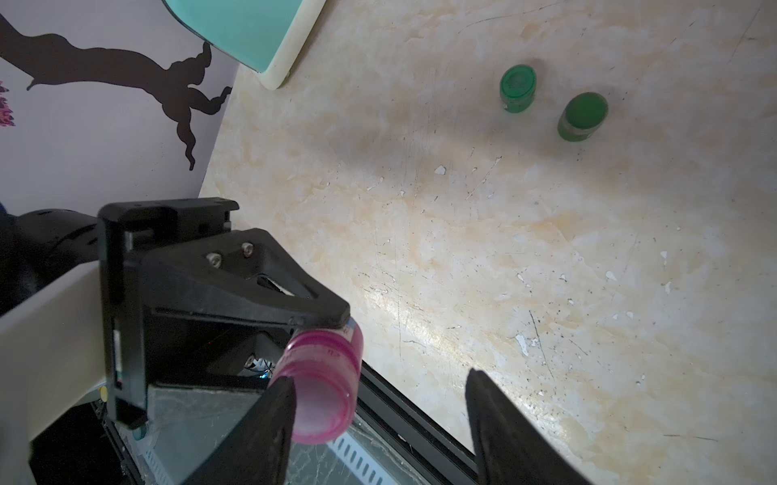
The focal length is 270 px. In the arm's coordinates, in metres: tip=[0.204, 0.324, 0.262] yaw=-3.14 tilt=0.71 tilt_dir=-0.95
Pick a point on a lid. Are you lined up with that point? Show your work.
Lid: pixel (324, 391)
Where the gripper would land if it went straight down: (474, 300)
Gap right in the picture ~ -0.020 m
Gap up in the picture ~ -0.003 m
Picture right, in the arm's axes = (cos(yaw), sin(yaw)) = (cos(-3.14), sin(-3.14)) = (-1.000, -0.002)
Picture up, in the arm's axes = (-sin(yaw), cos(yaw)) = (0.002, -1.000)
Move = gap right * picture right + gap up * picture up = -0.020 * (-1.000, -0.002) + (-0.003) * (0.002, -1.000) = (0.020, 0.003) m
Target = tip + move = (0.204, 0.324) + (0.020, 0.003) = (0.224, 0.327) m
Distance to move = sqrt(0.020**2 + 0.003**2) = 0.02022 m
Lined up (within 0.02 m)? 0.02022 >= 0.02, so no
